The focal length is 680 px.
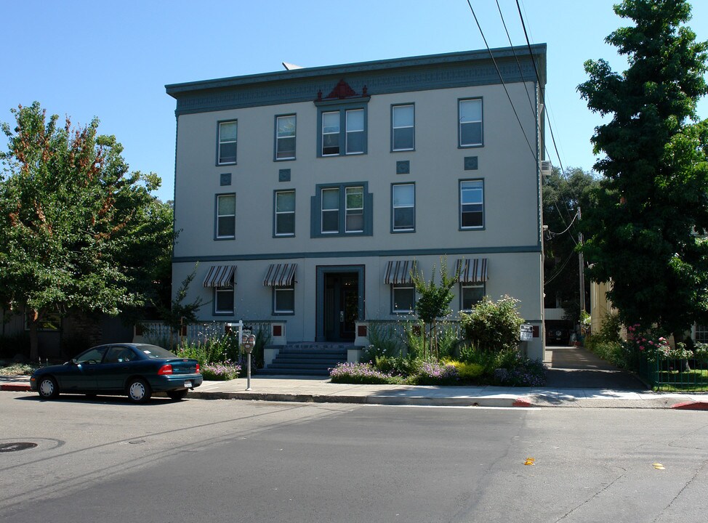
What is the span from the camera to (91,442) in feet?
32.6

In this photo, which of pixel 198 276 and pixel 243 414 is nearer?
pixel 243 414

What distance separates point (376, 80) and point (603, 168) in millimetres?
9219

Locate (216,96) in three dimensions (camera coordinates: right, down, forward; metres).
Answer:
(-5.37, -6.46, 26.59)

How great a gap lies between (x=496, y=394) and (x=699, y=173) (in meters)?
7.87

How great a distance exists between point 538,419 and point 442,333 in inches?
340

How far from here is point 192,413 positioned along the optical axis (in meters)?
13.4

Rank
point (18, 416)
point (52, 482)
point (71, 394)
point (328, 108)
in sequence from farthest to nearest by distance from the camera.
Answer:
1. point (328, 108)
2. point (71, 394)
3. point (18, 416)
4. point (52, 482)

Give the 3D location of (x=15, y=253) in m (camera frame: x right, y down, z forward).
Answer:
(-10.14, -0.25, 20.31)

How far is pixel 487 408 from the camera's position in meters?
14.4

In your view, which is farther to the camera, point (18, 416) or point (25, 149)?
point (25, 149)

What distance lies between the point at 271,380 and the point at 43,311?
839 cm

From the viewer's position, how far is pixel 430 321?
1983 cm

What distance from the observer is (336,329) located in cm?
2500

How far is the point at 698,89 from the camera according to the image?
18109 millimetres

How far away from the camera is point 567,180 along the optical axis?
4944cm

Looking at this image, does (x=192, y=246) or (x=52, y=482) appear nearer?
(x=52, y=482)

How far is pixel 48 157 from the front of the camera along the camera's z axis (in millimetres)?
22422

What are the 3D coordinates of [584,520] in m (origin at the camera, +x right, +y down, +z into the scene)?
(1.99, 2.24, 5.87)

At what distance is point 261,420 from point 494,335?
9110 mm

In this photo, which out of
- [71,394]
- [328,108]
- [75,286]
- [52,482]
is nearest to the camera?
[52,482]

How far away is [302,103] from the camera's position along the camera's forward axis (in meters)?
25.5

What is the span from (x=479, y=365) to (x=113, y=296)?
460 inches
